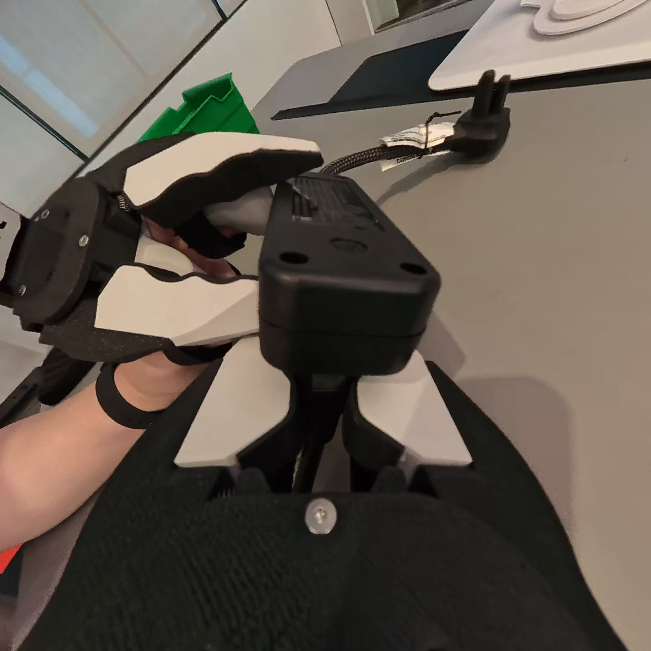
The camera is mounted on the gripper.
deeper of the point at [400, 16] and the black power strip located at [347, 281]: The point at [400, 16].
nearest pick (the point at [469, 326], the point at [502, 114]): The point at [469, 326].
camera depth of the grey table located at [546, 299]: 5.5 inches.
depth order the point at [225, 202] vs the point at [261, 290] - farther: The point at [225, 202].
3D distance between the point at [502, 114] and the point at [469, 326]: 6.1 inches.
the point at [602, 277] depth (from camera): 5.2 inches.
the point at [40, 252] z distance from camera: 5.1 inches.
